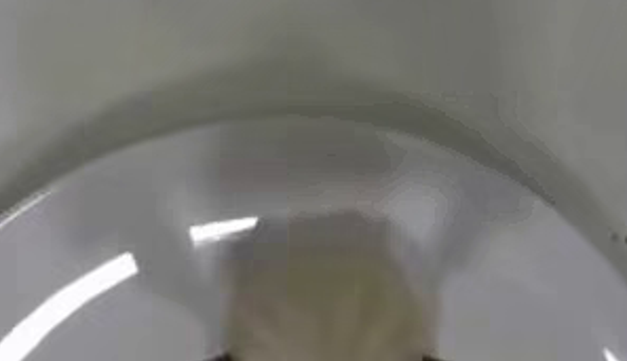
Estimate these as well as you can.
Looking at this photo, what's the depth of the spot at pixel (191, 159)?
23.5 cm
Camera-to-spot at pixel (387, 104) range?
26.9 cm
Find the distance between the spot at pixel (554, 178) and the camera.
27.9 cm
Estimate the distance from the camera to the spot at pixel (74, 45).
25.1 cm
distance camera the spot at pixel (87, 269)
23.2 cm
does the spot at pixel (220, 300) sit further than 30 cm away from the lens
no
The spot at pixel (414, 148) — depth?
24.5 cm
